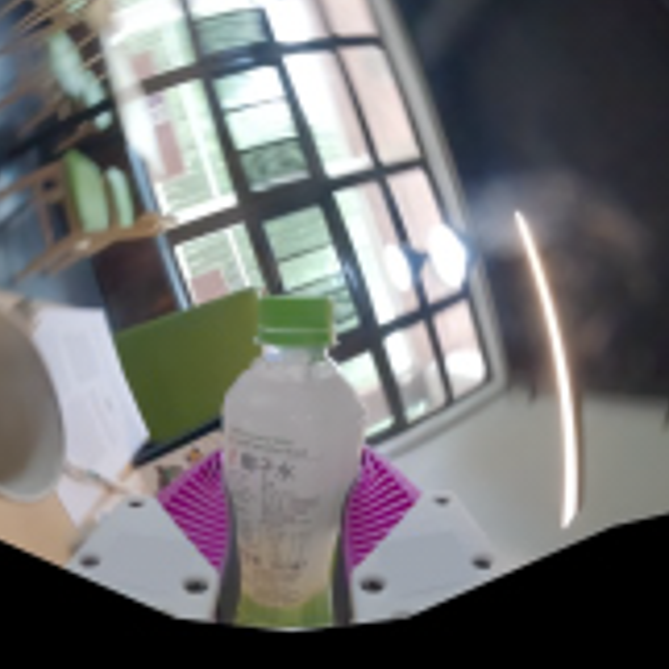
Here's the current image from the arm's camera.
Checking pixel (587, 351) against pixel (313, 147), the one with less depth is pixel (587, 351).
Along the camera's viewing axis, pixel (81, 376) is 47 cm out.
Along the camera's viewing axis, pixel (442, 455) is 270 cm out.
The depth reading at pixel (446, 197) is 320 cm.
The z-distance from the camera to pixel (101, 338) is 58 cm.
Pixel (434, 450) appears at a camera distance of 282 cm.
